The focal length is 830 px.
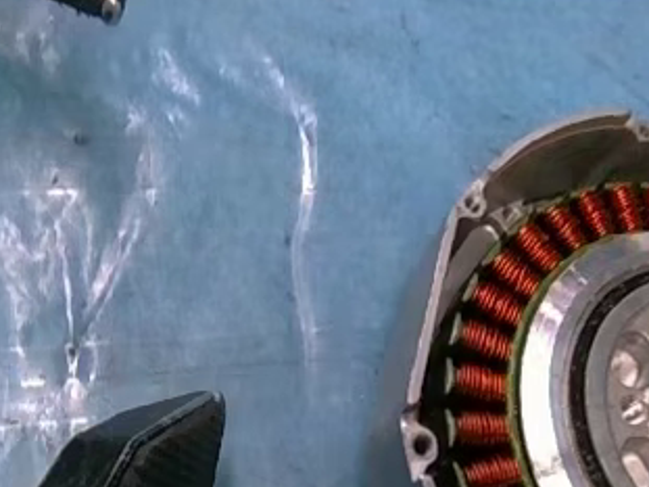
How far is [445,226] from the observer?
4.44 inches

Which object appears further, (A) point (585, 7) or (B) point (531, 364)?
(A) point (585, 7)

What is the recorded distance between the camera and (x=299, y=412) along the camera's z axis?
0.13m

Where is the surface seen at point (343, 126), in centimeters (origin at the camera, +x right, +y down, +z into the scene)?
(0.4, -2.1, 15.5)

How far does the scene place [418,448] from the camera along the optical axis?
0.10 m

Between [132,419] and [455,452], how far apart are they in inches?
1.55

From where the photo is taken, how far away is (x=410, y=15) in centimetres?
17.4

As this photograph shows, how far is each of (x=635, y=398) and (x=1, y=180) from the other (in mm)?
100

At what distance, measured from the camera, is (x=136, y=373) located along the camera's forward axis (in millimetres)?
123

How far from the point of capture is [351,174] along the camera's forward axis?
15.0 centimetres

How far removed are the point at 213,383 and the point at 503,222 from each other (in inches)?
1.95

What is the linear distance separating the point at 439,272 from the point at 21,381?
0.06 metres

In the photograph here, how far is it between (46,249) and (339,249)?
4.6cm

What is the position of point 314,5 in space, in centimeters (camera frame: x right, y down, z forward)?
(-0.2, -4.6, 16.8)

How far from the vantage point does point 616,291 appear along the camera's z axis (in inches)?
4.49

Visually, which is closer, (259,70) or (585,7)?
(259,70)

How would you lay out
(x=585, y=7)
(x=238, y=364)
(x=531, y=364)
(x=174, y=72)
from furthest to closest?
(x=585, y=7) > (x=174, y=72) > (x=238, y=364) > (x=531, y=364)

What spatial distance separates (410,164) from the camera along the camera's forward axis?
0.506 feet

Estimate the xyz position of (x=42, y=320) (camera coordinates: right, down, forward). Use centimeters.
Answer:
(-4.1, 1.2, 12.4)

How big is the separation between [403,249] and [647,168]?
0.141 ft

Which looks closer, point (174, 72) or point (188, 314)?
point (188, 314)

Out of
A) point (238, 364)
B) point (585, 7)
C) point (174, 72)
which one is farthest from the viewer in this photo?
point (585, 7)

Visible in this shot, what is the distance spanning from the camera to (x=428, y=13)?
175 millimetres
